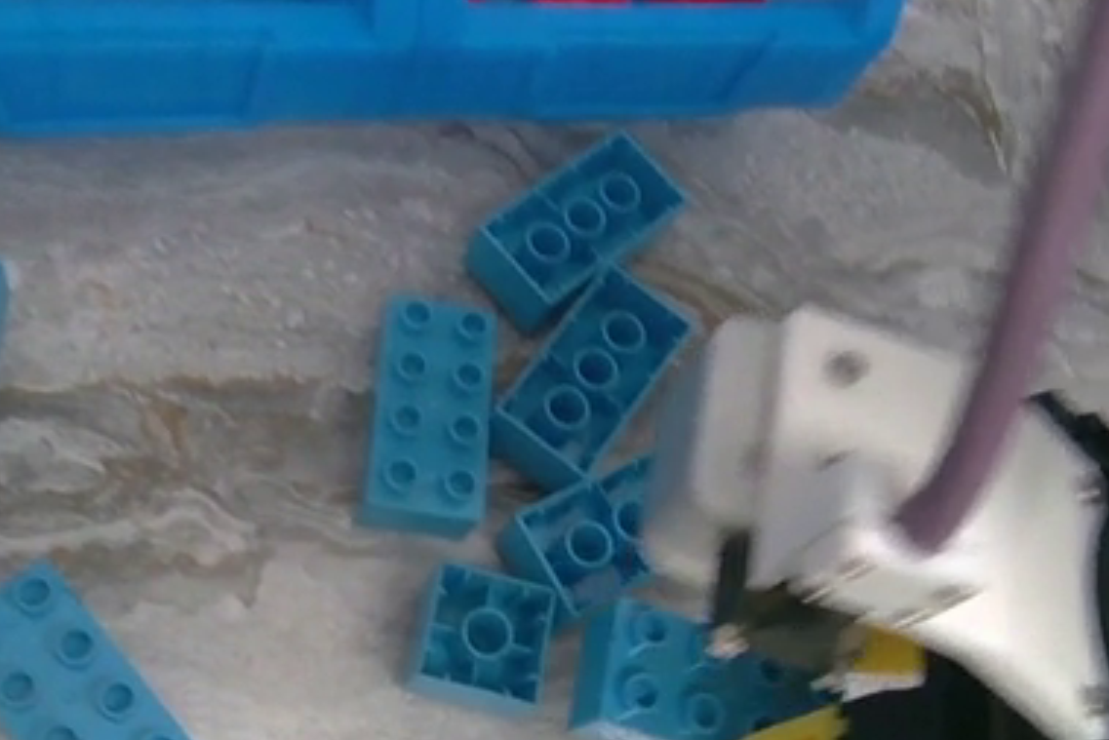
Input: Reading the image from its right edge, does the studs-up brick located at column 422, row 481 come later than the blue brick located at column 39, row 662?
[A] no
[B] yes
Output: A
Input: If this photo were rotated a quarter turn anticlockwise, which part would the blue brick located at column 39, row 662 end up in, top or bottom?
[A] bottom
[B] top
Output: A
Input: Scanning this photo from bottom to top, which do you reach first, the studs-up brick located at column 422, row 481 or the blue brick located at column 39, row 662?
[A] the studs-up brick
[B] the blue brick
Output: B
